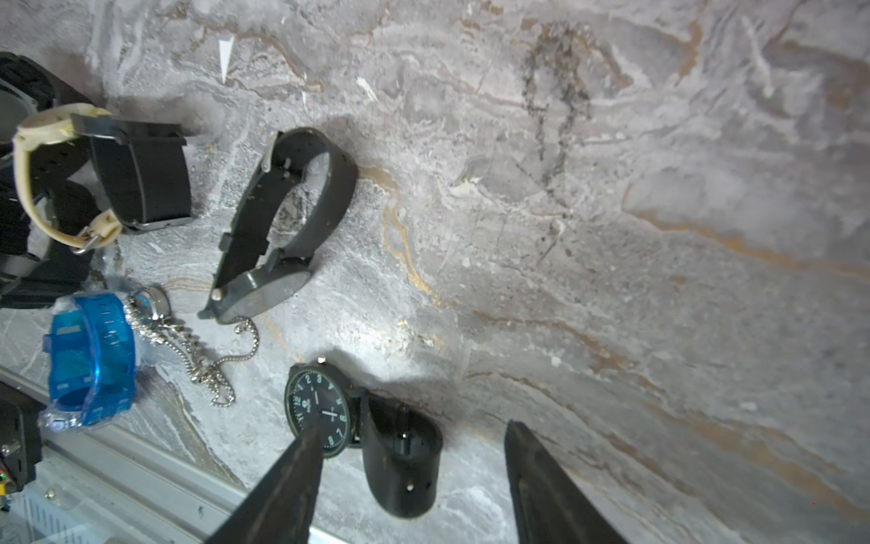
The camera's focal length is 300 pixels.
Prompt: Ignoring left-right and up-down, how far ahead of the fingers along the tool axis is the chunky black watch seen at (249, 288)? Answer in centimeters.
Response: about 3.7 centimeters

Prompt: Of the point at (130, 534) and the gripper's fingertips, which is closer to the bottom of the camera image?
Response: the point at (130, 534)

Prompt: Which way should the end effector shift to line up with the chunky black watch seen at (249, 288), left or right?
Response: left

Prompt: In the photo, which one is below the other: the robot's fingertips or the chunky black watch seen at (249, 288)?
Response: the robot's fingertips

